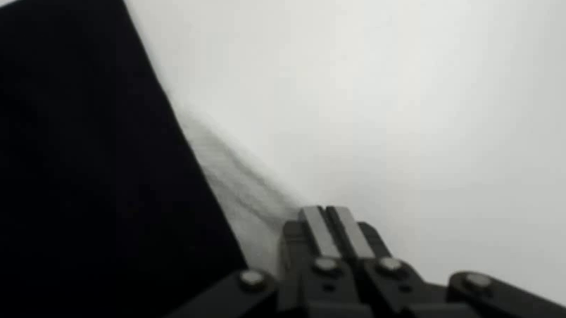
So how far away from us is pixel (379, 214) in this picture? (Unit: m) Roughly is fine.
Roughly 0.19 m
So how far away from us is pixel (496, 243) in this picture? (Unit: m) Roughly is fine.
Roughly 0.18 m
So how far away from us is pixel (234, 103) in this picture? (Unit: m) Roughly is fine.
Roughly 0.19 m
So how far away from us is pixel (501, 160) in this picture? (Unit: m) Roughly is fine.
Roughly 0.18 m
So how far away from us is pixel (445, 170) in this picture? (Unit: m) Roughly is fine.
Roughly 0.19 m
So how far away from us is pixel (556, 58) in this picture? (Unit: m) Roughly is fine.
Roughly 0.18 m
